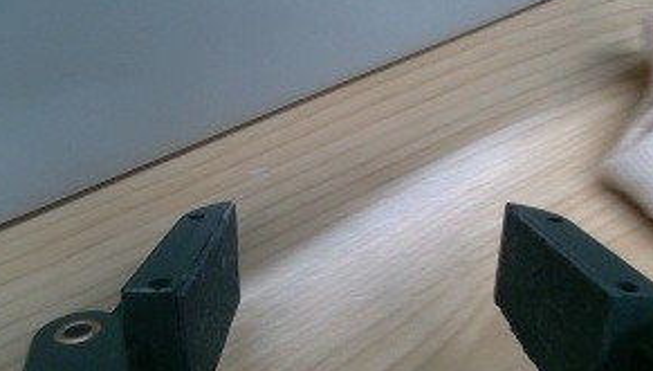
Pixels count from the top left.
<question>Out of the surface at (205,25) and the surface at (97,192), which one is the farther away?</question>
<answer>The surface at (97,192)</answer>
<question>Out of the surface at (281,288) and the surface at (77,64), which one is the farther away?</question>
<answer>The surface at (281,288)</answer>
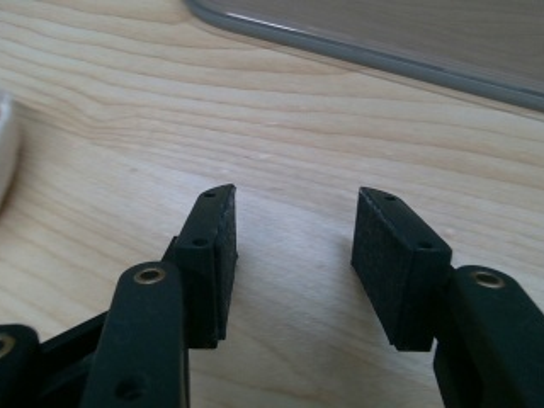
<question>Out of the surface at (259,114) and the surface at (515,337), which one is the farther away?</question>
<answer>The surface at (259,114)</answer>
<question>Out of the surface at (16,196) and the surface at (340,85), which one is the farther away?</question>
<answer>The surface at (340,85)</answer>
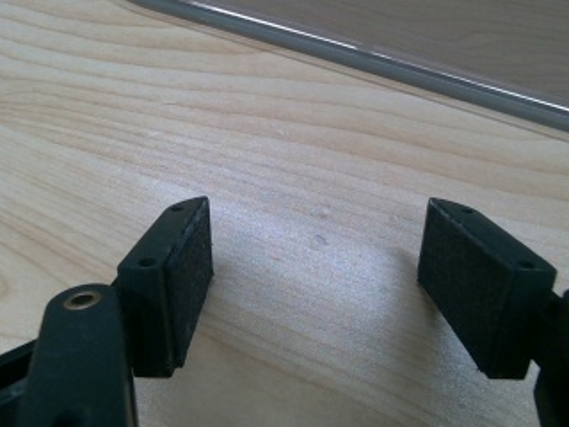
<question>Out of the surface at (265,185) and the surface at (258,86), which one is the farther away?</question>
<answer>The surface at (258,86)</answer>
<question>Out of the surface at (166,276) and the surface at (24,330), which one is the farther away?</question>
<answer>The surface at (24,330)</answer>
